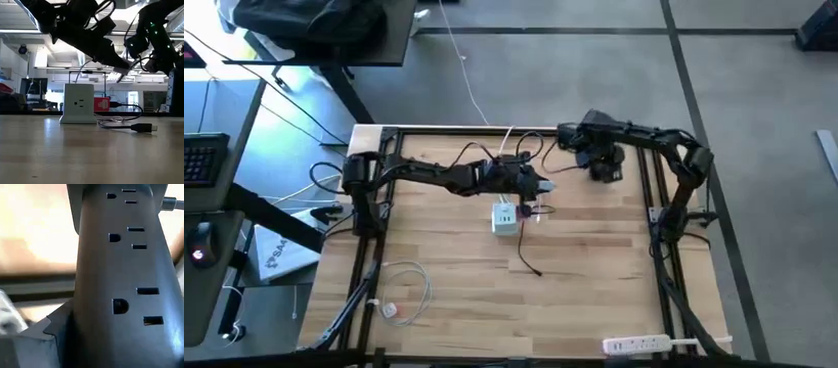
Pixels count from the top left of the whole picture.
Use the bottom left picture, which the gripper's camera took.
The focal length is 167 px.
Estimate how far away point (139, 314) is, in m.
0.067
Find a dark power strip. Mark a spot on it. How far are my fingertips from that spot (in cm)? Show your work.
Where the fingertips would meet: pixel (130, 304), depth ≈ 10.9 cm
Dark power strip: pixel (126, 244), depth ≈ 8.5 cm
Forward = object depth - fingertip depth = 8.5 - 10.9 = -2.4 cm
Right of the fingertips ≈ -0.4 cm
Down from the fingertips ≈ -3.5 cm
Straight-line distance = √(forward² + right² + down²) = √((-2.4)² + (-0.4)² + (-3.5)²) = 4.3 cm
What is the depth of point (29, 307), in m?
0.298
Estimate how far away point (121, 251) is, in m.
0.083
